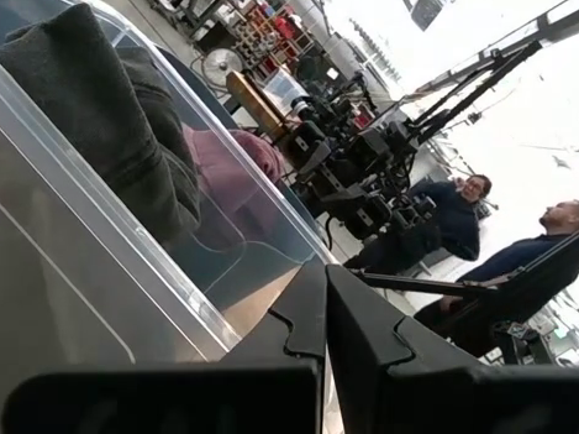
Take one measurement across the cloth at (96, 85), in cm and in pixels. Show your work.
Real size ≈ 12.3 cm
Edge pixels: (42, 23), (198, 200)
Size in pixels = √((198 − 42)² + (200 − 23)²) = 236 px
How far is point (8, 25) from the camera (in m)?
0.234
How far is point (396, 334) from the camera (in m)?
0.068
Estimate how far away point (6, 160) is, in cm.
14.2
